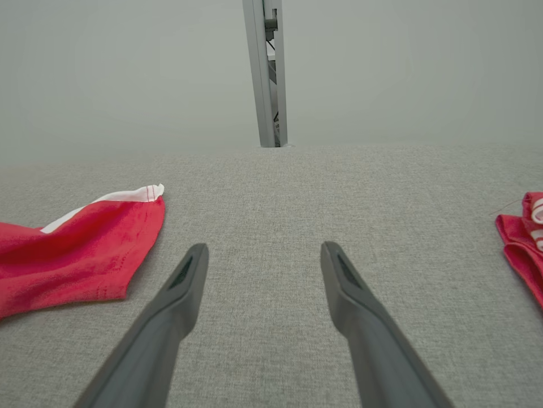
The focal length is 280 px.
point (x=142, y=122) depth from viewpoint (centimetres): 66.4
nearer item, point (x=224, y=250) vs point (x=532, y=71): point (x=224, y=250)
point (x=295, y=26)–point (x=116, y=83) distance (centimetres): 39.7
